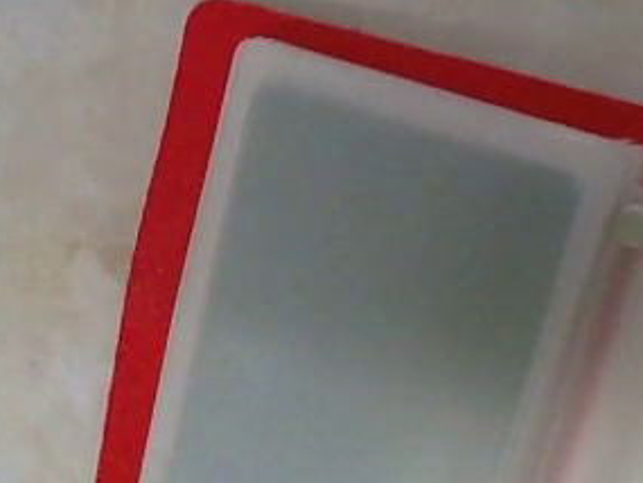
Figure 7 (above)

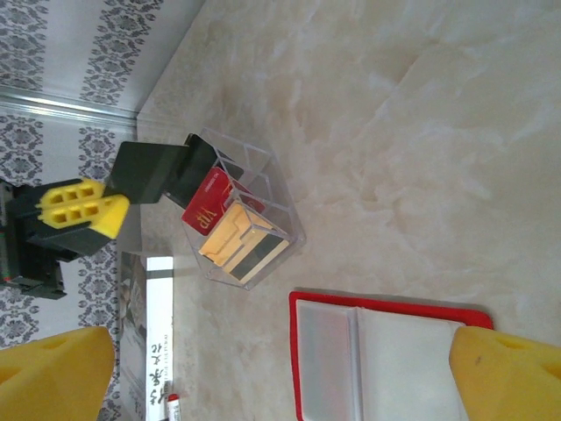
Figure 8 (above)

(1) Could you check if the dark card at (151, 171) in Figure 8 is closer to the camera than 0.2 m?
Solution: no
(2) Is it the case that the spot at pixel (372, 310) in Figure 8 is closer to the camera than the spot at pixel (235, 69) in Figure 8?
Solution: yes
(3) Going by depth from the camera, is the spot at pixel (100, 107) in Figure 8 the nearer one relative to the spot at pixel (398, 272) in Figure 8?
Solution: no
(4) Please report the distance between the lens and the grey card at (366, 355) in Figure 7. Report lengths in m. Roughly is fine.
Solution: ~0.14 m
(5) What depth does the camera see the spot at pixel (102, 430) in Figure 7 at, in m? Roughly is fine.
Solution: ~0.17 m
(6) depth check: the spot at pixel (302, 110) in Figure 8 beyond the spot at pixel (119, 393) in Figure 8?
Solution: no
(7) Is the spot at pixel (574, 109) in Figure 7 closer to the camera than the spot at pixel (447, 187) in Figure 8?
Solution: yes
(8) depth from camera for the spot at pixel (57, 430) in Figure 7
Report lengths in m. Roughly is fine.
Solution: ~0.18 m
